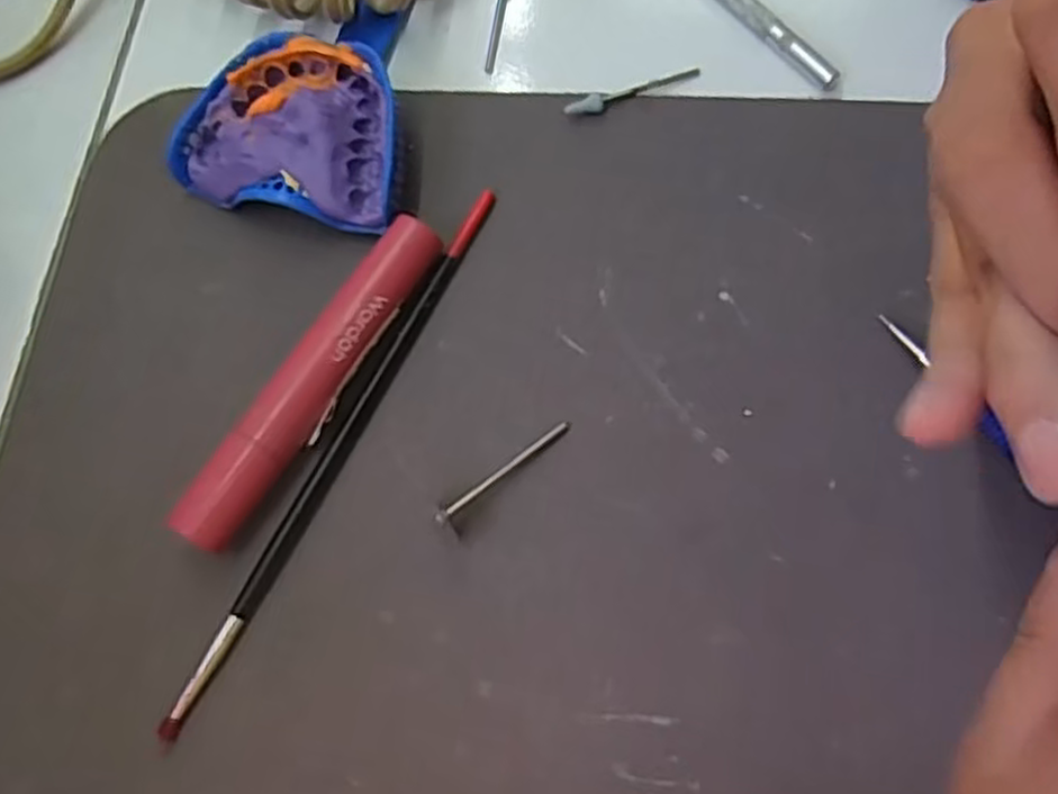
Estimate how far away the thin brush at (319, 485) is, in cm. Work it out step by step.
Opposite edges: (479, 196), (160, 738)
True size across the view ≈ 18.0 cm
Size in the image = √((479 - 160)² + (738 - 196)²) = 629 px
Focal length ≈ 820 px
Distance from the camera = focal length · true size / size in the image = 820 · 18.0 / 629 = 23.5 cm
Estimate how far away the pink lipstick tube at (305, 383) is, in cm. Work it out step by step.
Opposite edges: (429, 226), (189, 543)
True size across the view ≈ 11.3 cm
Size in the image = √((429 - 189)² + (543 - 226)²) = 398 px
Distance from the camera = focal length · true size / size in the image = 820 · 11.3 / 398 = 23.3 cm
